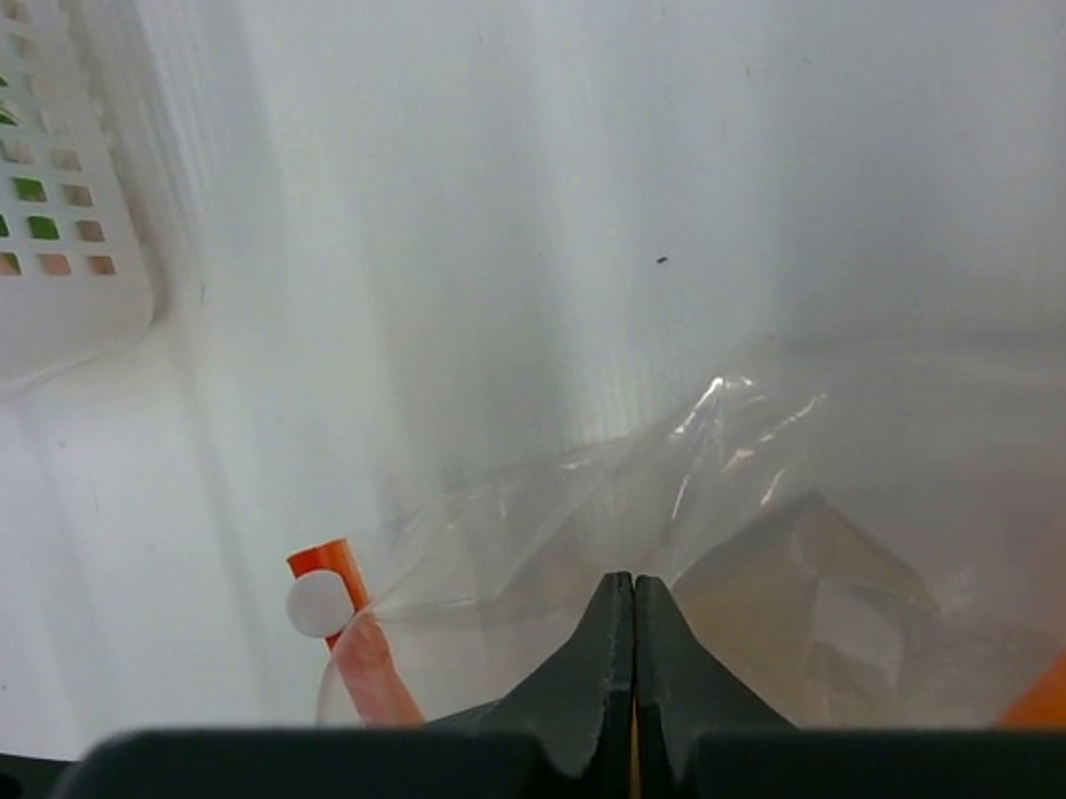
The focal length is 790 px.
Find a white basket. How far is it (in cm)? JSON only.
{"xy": [71, 281], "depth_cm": 22.6}
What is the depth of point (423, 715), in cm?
21.7
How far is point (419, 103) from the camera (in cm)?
17.6
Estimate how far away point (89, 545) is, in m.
0.362
